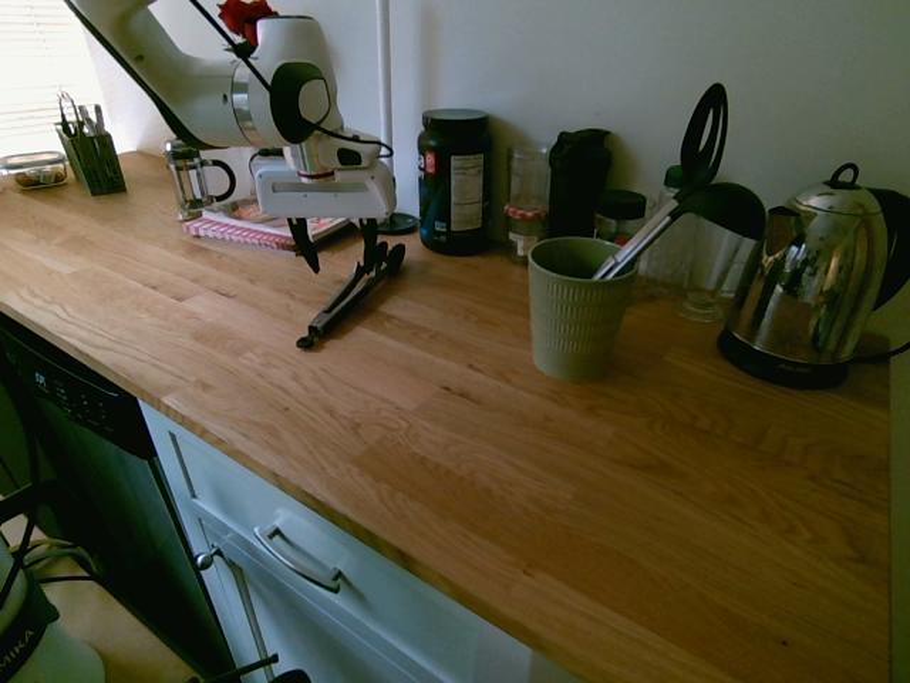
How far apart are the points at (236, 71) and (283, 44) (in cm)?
6.5
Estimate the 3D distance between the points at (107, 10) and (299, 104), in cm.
19.0
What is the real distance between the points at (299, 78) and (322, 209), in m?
0.209
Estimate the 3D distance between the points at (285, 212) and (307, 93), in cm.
21.8
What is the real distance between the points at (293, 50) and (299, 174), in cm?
16.8
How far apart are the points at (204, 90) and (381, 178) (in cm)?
23.2
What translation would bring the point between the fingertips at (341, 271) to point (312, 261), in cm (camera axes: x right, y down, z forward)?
-4.3, -1.4, -1.4
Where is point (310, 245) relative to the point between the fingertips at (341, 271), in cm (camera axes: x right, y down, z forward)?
-4.3, -3.6, -2.2
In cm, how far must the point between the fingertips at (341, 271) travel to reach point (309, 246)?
6.1
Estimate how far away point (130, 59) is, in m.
0.546
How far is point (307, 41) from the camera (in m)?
0.650
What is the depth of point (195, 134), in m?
0.639
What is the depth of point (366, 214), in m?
0.782
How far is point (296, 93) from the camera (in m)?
0.606
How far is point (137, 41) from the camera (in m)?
0.537
